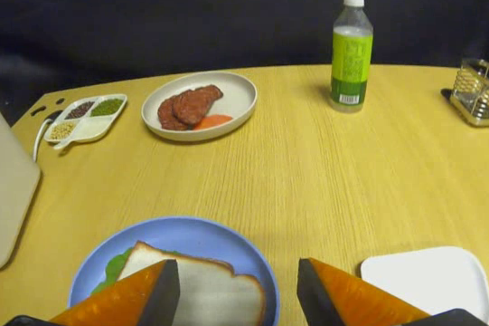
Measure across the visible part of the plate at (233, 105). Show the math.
Physical size: about 20.7 cm
Opposite edges: (144, 120), (257, 92)
Size in pixels = sqrt((257 - 144)^2 + (120 - 92)^2) = 116 px
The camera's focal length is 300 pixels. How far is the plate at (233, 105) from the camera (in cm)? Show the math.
Distance from the camera = focal length * physical size / size in pixels = 300 * 20.7 / 116 = 53.5 cm
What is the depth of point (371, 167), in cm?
36.7
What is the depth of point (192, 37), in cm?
62.8
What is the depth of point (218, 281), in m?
0.234
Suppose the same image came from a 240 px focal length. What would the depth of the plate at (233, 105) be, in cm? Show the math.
Distance from the camera = focal length * physical size / size in pixels = 240 * 20.7 / 116 = 42.8 cm
